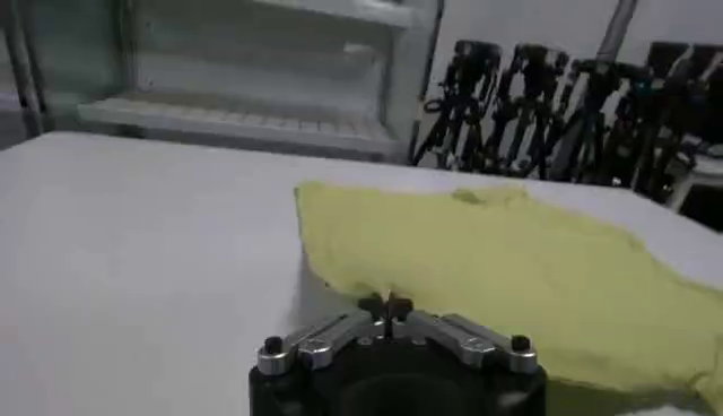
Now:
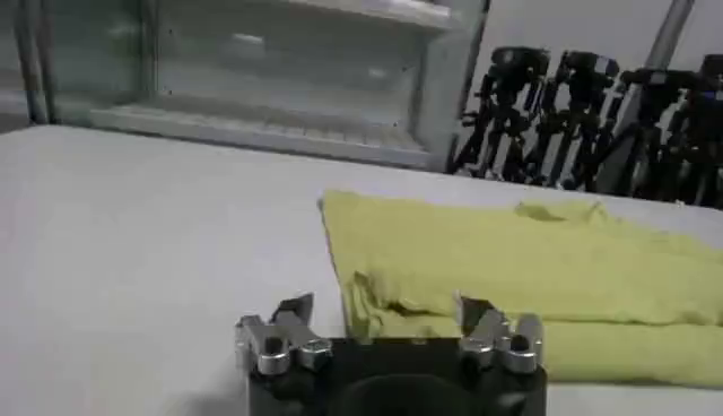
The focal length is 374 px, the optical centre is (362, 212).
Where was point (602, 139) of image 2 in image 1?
[556, 123]
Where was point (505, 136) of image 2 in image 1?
[464, 123]
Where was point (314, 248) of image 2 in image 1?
[285, 229]
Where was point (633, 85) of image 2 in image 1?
[582, 73]
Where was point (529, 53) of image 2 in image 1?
[483, 47]
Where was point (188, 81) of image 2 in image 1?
[167, 73]
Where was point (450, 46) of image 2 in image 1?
[412, 41]
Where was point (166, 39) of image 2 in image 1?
[144, 32]
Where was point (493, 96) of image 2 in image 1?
[455, 85]
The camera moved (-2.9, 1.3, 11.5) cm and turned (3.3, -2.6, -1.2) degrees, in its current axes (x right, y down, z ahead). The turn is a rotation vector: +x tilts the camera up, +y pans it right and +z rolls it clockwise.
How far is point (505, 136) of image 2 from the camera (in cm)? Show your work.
Match in image 1: (464, 123)
Lens distortion: small
Without the rotation = (464, 123) rotated by (-3.3, 2.6, 1.2) degrees = (483, 147)
Disparity in x = 483 - 505 = -22 px
Pixels from centre = 483 - 362 = 121 px
Depth = (focal length × move right - pixels from centre × move ahead) / disparity = (374 × (-2.9) - 121 × 11.5) / (-22) = (-1084.6 - 1391.5) / (-22) = -2476.1 / (-22) = 112.5 cm
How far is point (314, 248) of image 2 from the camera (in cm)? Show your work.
Match in image 1: (285, 229)
Lens distortion: small
Without the rotation = (285, 229) rotated by (-3.3, 2.6, 1.2) degrees = (302, 249)
Disparity in x = 302 - 314 = -12 px
Pixels from centre = 302 - 362 = -60 px
Depth = (focal length × move right - pixels from centre × move ahead) / disparity = (374 × (-2.9) - (-60) × 11.5) / (-12) = (-1084.6 - (-690)) / (-12) = -394.6 / (-12) = 32.9 cm
